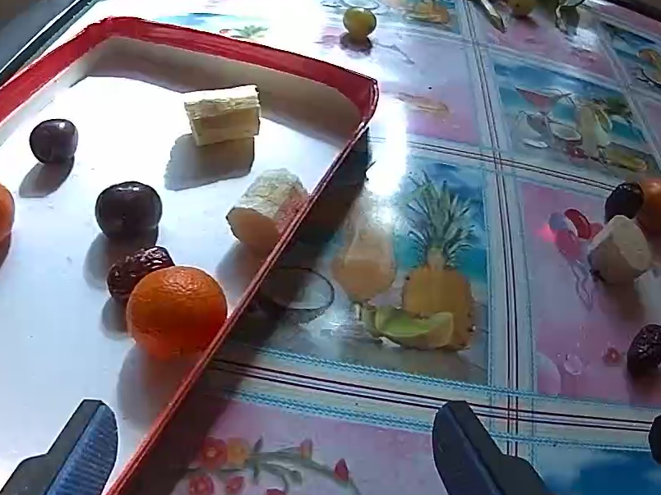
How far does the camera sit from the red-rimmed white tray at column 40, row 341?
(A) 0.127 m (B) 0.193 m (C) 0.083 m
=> (B) 0.193 m
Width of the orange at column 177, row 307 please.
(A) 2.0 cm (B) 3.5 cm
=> (B) 3.5 cm
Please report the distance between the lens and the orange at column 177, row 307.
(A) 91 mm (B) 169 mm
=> (B) 169 mm
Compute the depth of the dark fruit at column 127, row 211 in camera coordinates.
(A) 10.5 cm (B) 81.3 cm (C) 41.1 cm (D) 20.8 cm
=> (D) 20.8 cm
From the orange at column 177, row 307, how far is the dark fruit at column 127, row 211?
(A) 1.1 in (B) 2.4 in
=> (B) 2.4 in
